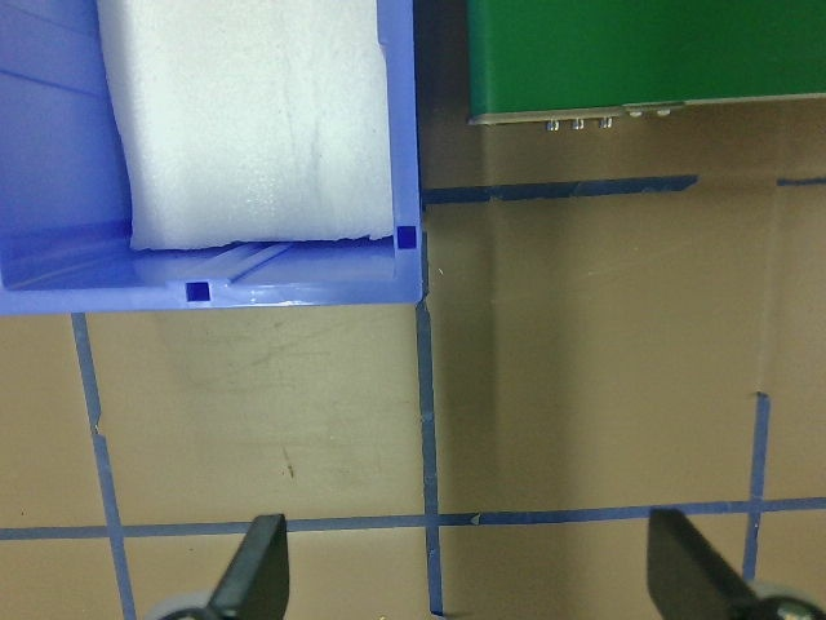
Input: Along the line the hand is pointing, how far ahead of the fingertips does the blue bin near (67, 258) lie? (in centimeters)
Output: Close to 16.4cm.
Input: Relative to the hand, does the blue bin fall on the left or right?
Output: For the blue bin, it's left.
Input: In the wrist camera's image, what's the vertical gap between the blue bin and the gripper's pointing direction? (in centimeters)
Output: About 6.8cm up.
